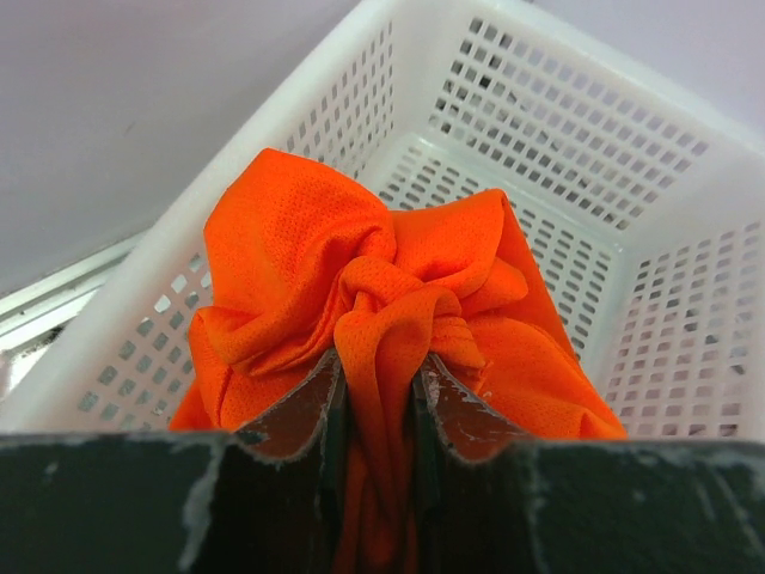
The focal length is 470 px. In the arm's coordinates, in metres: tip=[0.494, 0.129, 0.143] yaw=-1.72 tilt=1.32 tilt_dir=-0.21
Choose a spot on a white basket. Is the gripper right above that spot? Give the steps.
White basket: pixel (562, 132)
Spot straight below the gripper: (382, 346)
Error right in the image ≈ 0.137 m
Error up in the image ≈ 0.174 m
Image right, in the arm's axes = (cos(yaw), sin(yaw)) = (cos(-1.72), sin(-1.72)) = (-0.149, -0.989)
Image up, in the arm's axes = (-sin(yaw), cos(yaw)) = (0.989, -0.149)
Move = error right × image right + error up × image up = 0.137 × (-0.149, -0.989) + 0.174 × (0.989, -0.149) = (0.152, -0.161) m
Goal = tip + move = (0.494, 0.129) + (0.152, -0.161) = (0.646, -0.032) m
Length of the move = √(0.152² + (-0.161)²) = 0.221 m
Lined up (within 0.02 m)? 0.221 ≥ 0.02, so no
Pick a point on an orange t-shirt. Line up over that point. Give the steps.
Orange t-shirt: pixel (383, 299)
Spot straight below the gripper: (382, 346)
Error right in the image ≈ -0.006 m
Error up in the image ≈ 0.002 m
Image right, in the arm's axes = (cos(yaw), sin(yaw)) = (cos(-1.72), sin(-1.72)) = (-0.149, -0.989)
Image up, in the arm's axes = (-sin(yaw), cos(yaw)) = (0.989, -0.149)
Move = error right × image right + error up × image up = -0.006 × (-0.149, -0.989) + 0.002 × (0.989, -0.149) = (0.003, 0.006) m
Goal = tip + move = (0.494, 0.129) + (0.003, 0.006) = (0.497, 0.135) m
Length of the move = √(0.003² + 0.006²) = 0.007 m
Lined up before the move (within 0.02 m)? 0.007 < 0.02, so yes
